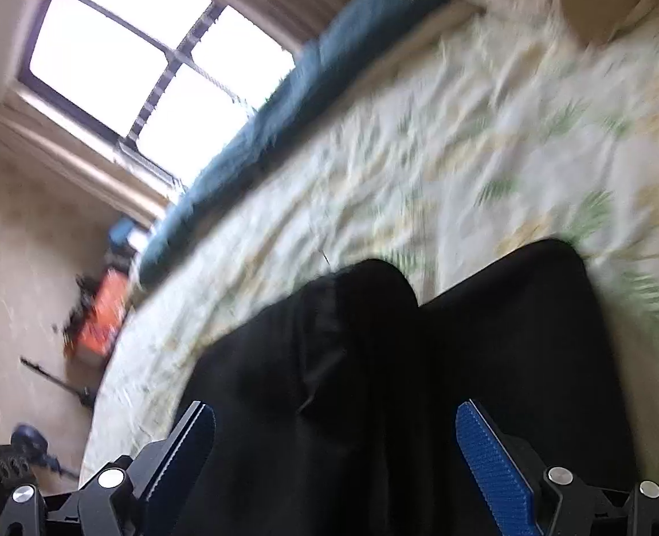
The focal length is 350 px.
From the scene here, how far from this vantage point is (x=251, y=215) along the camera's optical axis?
703 millimetres

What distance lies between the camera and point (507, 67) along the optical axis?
32.1 cm

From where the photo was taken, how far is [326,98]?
0.670 meters

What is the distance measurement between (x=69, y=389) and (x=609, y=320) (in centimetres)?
226.9

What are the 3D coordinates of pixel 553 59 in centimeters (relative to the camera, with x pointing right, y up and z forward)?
(22.8, 22.9, 26.5)

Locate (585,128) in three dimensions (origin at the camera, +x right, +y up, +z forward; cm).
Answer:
(19.0, 11.3, 19.9)

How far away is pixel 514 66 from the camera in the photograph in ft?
1.018

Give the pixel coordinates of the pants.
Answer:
(419,415)

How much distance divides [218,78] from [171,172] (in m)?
0.788

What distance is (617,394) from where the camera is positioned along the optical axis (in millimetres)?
101

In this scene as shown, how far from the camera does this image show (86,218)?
7.162ft

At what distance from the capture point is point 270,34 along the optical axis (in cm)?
121.9

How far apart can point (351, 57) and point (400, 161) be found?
373mm

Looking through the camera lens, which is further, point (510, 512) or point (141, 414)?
point (141, 414)

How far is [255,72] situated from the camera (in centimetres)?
155.7

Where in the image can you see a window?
(142,54)

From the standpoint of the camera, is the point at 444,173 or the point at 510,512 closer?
the point at 510,512

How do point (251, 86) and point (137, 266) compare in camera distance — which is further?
point (251, 86)

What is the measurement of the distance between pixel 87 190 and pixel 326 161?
83.80 inches
